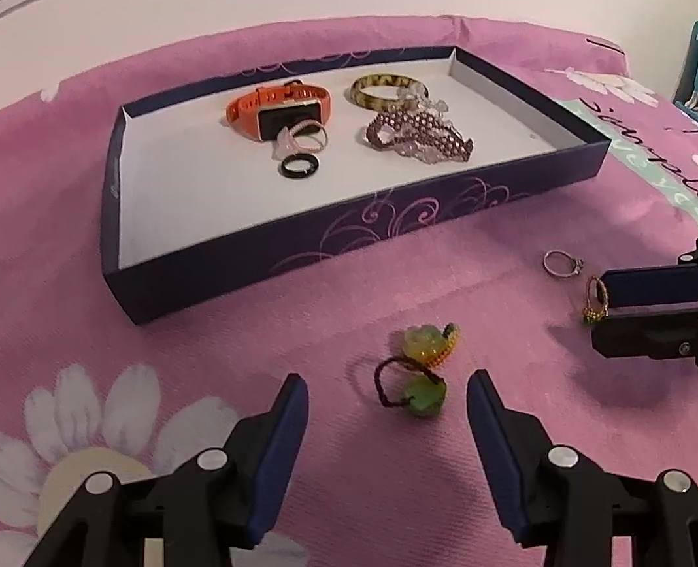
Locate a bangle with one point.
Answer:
(387, 90)

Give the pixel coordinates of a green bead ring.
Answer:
(416, 390)

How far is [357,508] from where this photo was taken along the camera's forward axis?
0.113 meters

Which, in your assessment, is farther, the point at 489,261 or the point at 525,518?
the point at 489,261

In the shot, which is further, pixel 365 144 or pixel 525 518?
pixel 365 144

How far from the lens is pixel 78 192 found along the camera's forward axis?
0.739ft

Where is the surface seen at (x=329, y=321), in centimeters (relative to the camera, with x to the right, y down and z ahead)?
(-0.8, 1.5, 16.1)

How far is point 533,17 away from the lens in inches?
16.14

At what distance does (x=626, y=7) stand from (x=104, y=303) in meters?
0.776

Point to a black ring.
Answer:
(300, 166)

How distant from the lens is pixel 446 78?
13.11 inches

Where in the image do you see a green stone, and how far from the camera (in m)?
(594, 302), 0.164 m

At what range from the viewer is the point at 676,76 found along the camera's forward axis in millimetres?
580

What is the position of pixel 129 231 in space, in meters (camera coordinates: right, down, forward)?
(-0.120, -0.027, 0.193)

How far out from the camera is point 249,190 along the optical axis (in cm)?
21.5

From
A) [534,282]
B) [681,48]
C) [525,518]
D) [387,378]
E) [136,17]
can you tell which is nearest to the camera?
[525,518]

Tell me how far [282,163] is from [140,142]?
0.400 ft

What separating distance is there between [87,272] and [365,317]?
14.5 centimetres

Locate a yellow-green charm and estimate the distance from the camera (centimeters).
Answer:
(429, 345), 14.3 centimeters

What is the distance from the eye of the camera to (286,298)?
16.8 cm

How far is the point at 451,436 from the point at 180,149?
0.236 m

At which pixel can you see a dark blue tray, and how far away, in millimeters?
[357, 230], 177 millimeters

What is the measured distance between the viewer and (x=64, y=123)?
0.282 metres
